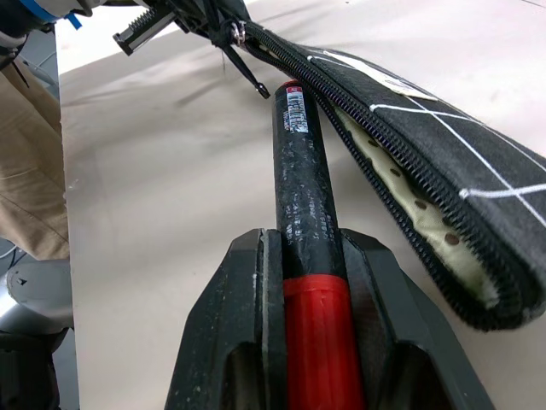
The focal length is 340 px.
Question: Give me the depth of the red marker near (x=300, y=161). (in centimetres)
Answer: ~10.3 centimeters.

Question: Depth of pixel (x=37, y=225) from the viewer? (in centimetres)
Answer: ~78.8 centimeters.

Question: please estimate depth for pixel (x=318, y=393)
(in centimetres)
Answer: ~6.4 centimeters.

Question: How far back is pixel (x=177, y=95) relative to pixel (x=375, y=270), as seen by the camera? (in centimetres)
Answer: ~22.6 centimeters.

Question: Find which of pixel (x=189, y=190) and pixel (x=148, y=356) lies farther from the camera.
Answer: Pixel (x=189, y=190).

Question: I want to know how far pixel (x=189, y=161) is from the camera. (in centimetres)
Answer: ~24.2 centimeters.

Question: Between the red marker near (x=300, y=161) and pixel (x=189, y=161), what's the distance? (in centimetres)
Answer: ~15.4 centimeters.

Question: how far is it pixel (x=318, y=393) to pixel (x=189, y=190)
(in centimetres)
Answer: ~17.7 centimeters.

